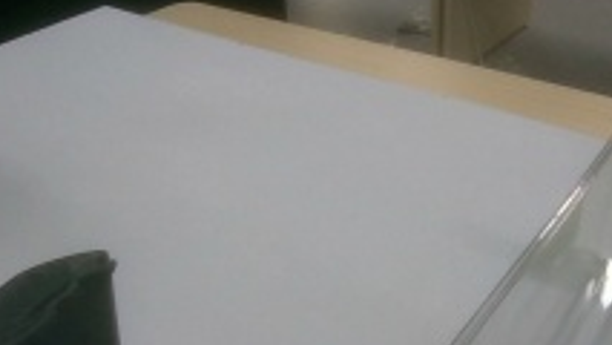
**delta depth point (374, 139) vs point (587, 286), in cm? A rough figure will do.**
13

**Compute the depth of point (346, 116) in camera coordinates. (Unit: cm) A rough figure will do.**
43

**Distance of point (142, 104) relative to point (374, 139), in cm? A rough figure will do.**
18

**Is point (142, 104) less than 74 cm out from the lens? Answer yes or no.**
Yes

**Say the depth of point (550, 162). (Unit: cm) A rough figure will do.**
36

